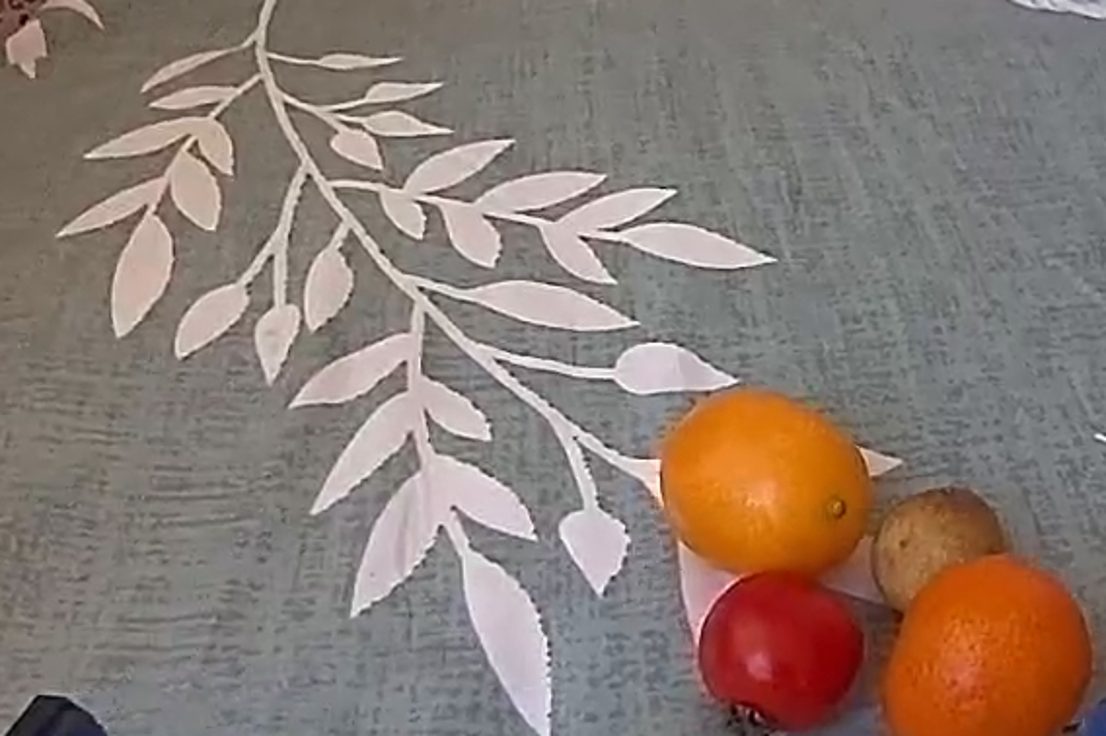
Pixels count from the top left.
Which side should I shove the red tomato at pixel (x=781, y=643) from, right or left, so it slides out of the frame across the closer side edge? left
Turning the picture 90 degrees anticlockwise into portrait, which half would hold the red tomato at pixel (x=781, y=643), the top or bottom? top
